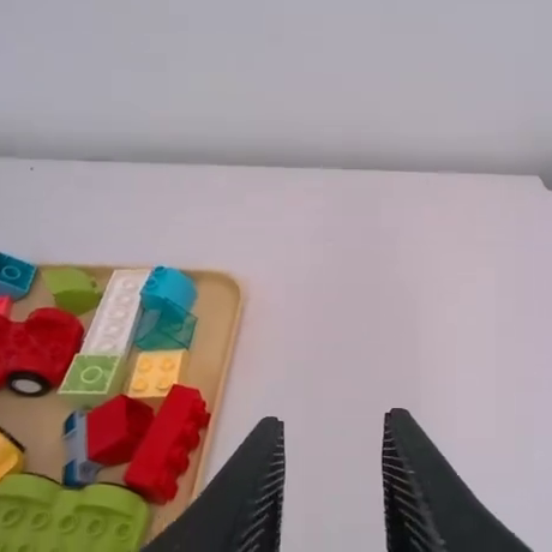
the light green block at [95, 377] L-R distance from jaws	16.4 cm left
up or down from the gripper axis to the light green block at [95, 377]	down
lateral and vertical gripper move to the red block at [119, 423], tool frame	13.4 cm left, 14.1 cm down
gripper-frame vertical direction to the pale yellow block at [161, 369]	down
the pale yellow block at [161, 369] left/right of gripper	left
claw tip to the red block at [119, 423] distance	24.4 cm
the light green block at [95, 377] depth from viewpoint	32.0 cm
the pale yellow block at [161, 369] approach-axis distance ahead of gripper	19.6 cm
